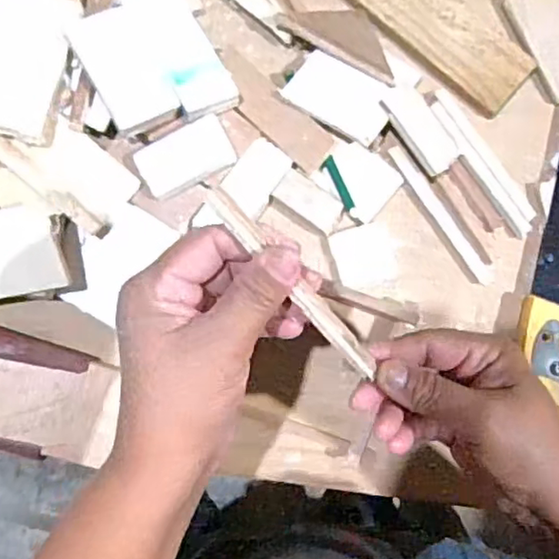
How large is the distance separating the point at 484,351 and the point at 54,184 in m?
0.32

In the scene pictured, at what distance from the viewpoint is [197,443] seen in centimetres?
27.4

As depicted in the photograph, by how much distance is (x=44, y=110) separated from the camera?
457 millimetres

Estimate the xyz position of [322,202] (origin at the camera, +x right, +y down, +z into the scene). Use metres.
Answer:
(0.034, -0.054, 0.460)

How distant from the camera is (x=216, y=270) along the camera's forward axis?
29.4 centimetres

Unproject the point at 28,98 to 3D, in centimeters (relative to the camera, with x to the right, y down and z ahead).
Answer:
(-16.5, -11.9, 45.6)

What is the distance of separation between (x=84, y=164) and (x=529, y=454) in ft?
1.16

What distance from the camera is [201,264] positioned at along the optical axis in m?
0.29

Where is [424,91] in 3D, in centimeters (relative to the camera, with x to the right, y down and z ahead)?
(11.2, -13.9, 47.3)

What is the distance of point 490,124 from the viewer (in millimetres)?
465

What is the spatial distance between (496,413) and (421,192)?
0.707 feet

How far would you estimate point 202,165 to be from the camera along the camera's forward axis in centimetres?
45.5

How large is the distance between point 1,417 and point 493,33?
0.45m

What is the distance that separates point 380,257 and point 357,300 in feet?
0.14

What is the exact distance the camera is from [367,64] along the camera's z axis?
464 millimetres

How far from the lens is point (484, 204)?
454mm

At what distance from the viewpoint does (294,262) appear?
27.7 cm
